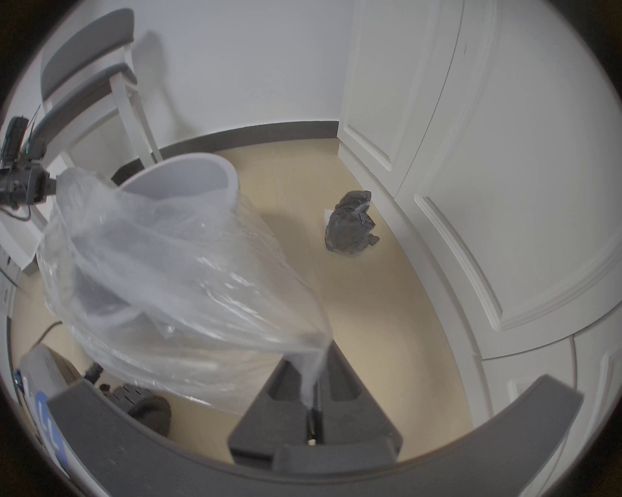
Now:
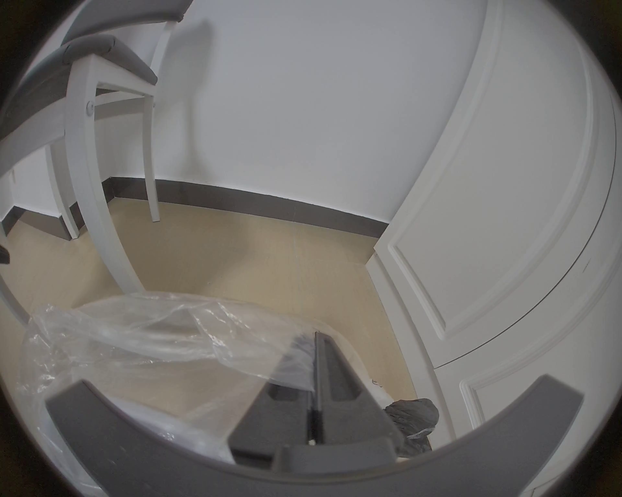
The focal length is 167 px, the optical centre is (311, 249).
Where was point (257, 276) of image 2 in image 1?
[246, 177]
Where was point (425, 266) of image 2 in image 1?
[365, 125]
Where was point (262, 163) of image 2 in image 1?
[230, 105]
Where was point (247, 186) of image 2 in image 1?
[225, 126]
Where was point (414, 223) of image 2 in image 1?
[353, 101]
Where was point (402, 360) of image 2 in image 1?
[374, 210]
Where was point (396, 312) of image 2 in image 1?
[362, 175]
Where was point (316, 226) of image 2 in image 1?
[292, 140]
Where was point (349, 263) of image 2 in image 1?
[322, 156]
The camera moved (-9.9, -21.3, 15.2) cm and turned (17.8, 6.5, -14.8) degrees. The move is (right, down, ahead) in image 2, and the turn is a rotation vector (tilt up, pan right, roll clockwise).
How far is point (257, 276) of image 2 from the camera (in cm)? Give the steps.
Match in image 1: (246, 177)
Lens distortion: too large to triangulate
Depth ≈ 42.7 cm
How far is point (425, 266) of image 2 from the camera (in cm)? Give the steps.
Match in image 1: (365, 125)
Lens distortion: too large to triangulate
Depth ≈ 35.3 cm
